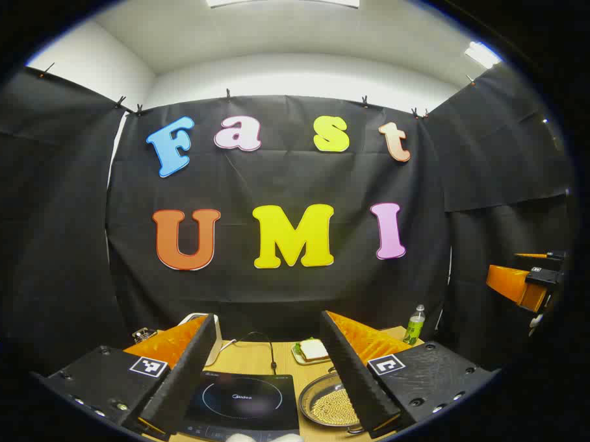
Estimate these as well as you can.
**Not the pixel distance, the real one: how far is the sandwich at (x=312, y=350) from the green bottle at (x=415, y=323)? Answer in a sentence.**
A string stretched from the sandwich at (x=312, y=350) to the green bottle at (x=415, y=323) would measure 14.9 inches.

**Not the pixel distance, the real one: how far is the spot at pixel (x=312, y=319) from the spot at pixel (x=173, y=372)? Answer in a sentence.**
A string stretched from the spot at pixel (x=312, y=319) to the spot at pixel (x=173, y=372) would measure 33.1 inches.

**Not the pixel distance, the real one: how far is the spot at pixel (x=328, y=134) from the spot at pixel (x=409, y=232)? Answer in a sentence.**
A string stretched from the spot at pixel (x=328, y=134) to the spot at pixel (x=409, y=232) would measure 25.9 inches.

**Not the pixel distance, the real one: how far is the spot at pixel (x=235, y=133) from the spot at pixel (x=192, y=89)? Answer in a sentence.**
A string stretched from the spot at pixel (x=235, y=133) to the spot at pixel (x=192, y=89) would measure 24.6 inches.

